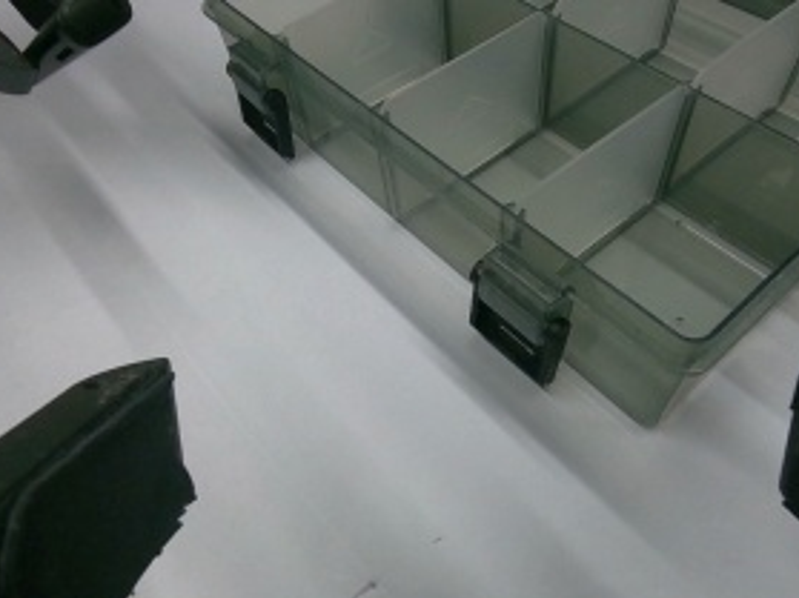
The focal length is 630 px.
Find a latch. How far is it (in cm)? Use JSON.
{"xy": [519, 304], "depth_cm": 13.9}
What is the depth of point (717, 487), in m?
0.14
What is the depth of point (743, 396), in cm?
15.3
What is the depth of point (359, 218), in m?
0.20
